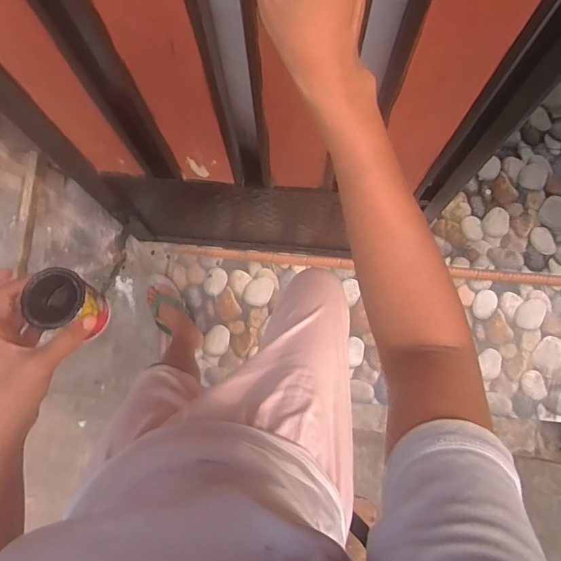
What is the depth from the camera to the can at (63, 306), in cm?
43.0
